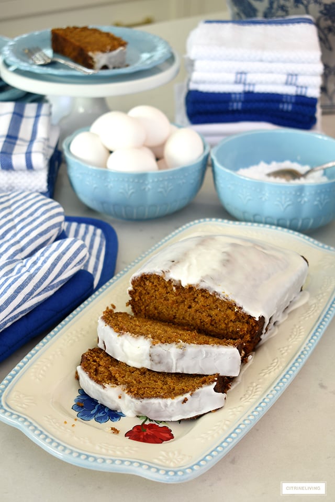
The camera is separated from the light blue bowl located at (134,187) by 92cm.
Depth-wise, of the blue plate on cake stand and the white egg located at (119,130), the nearer is the white egg.
The real-world length of the blue plate on cake stand comes to approximately 20cm.
Width-wise, the white egg located at (119,130) comes in at 4cm.
